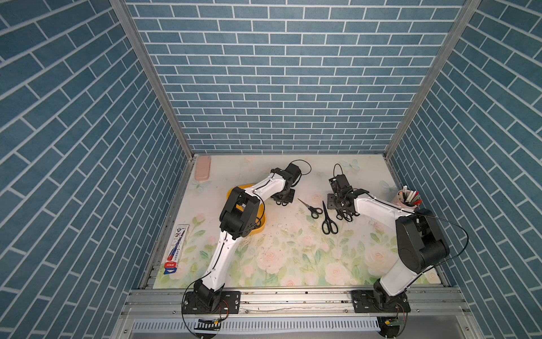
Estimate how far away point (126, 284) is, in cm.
75.8
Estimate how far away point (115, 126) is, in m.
0.702
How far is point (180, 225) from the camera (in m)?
0.932
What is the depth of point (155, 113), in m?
0.940
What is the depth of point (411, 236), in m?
0.477
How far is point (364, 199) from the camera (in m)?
0.647
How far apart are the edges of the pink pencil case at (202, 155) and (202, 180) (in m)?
0.169
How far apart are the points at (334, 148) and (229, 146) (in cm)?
62.4
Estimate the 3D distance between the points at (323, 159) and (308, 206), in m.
0.350
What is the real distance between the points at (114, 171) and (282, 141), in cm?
77.8
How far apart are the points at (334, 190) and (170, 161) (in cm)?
82.6
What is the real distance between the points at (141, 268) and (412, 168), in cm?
131.6
